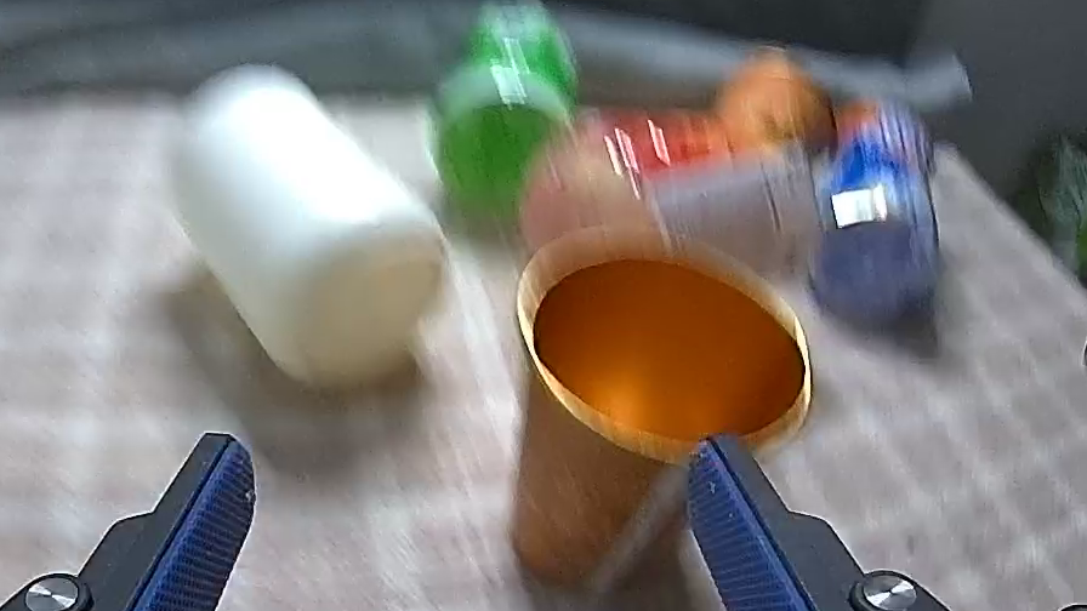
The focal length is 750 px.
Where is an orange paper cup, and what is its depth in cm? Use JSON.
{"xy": [656, 349], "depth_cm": 20.4}
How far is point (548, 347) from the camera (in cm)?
19.1
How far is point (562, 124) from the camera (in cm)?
31.8
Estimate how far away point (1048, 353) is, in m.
0.318
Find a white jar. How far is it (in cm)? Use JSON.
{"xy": [326, 256], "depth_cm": 21.6}
